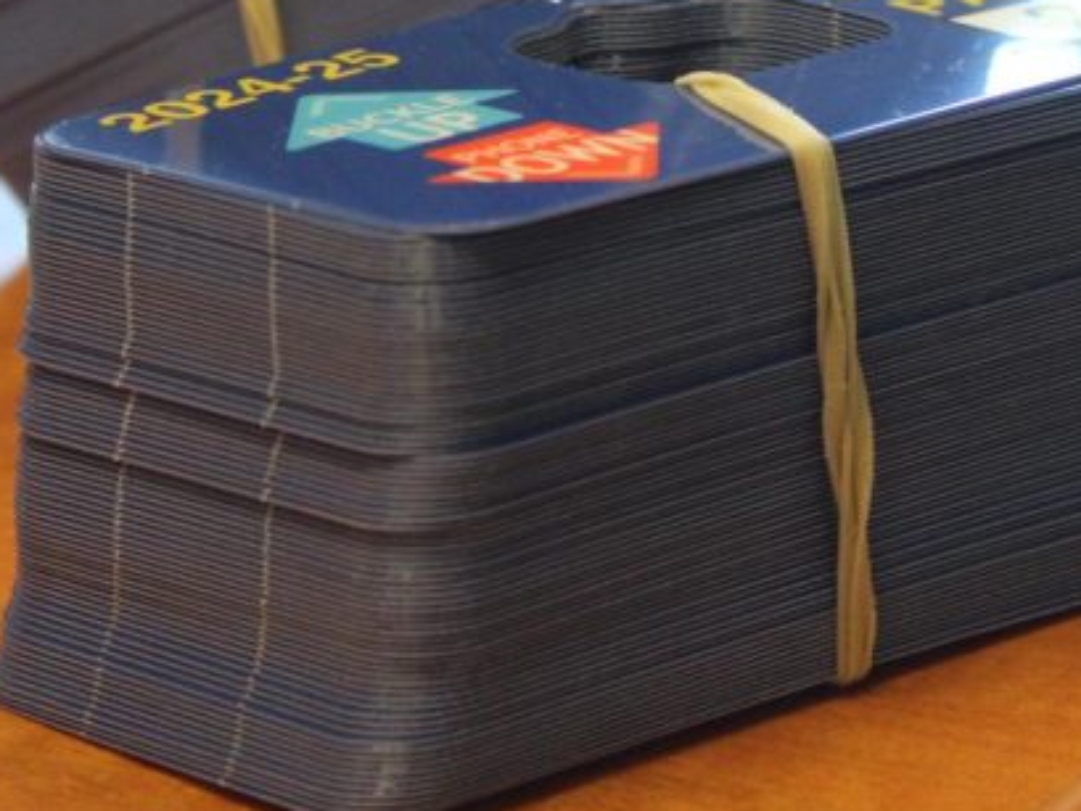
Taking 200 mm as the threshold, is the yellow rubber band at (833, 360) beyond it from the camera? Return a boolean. True
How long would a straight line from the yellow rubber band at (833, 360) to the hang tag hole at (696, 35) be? 58 mm
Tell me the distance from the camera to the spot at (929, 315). 436 mm
